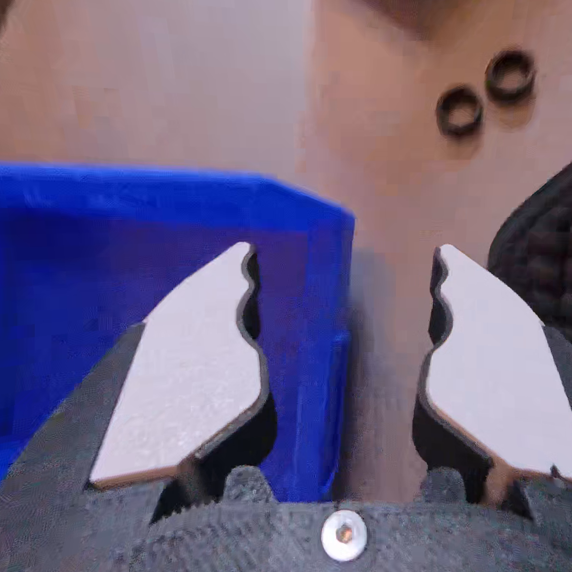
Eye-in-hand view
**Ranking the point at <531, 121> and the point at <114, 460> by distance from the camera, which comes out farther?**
The point at <531, 121> lies farther out.

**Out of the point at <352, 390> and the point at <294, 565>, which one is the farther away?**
The point at <352, 390> is more distant.

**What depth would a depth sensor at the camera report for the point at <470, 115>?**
189 mm.

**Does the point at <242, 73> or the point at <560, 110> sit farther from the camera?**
The point at <242, 73>, by depth.

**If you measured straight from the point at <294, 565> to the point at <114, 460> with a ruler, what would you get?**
My estimate is 35 mm.

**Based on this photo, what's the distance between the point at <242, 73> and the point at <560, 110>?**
It comes to 185 mm.

